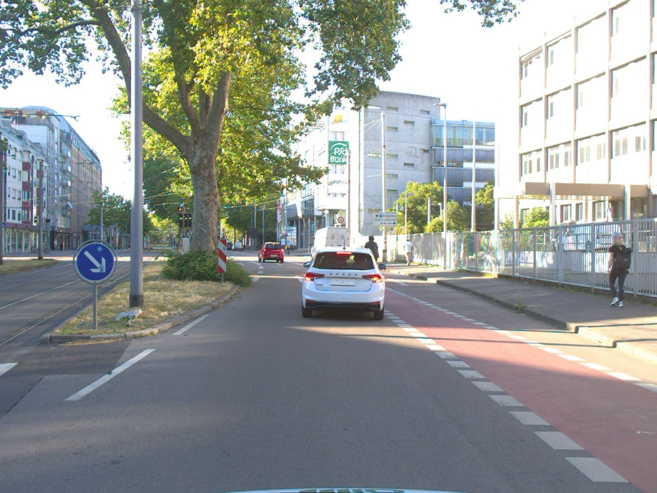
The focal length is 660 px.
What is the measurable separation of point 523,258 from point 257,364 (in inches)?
761

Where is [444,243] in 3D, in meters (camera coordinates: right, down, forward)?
(6.36, -0.14, 36.53)

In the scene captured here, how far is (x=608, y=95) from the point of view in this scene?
175 ft

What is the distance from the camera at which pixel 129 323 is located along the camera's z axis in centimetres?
1093

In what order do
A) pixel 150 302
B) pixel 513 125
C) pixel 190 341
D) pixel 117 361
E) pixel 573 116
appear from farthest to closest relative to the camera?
pixel 513 125
pixel 573 116
pixel 150 302
pixel 190 341
pixel 117 361

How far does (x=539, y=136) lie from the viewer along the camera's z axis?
63.5m

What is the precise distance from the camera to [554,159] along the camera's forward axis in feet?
202

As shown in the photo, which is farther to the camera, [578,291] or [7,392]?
[578,291]

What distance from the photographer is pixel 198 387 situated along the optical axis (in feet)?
22.7

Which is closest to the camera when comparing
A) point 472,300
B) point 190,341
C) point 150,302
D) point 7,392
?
point 7,392

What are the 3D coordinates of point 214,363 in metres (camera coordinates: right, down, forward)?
(-1.43, 1.40, 8.30)

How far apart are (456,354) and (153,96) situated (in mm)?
27994

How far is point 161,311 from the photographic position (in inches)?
519

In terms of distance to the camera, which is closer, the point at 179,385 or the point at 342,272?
the point at 179,385

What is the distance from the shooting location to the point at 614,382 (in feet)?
25.4

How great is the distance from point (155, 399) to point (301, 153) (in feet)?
88.3

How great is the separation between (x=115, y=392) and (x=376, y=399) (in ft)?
8.67

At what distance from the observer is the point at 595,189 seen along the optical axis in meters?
48.0

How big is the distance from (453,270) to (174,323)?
81.4ft

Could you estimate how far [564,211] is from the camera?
59.9 meters

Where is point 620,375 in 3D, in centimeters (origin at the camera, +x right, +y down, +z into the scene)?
(359, 151, 823)

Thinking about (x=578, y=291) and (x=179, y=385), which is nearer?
(x=179, y=385)

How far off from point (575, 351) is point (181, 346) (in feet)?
19.3
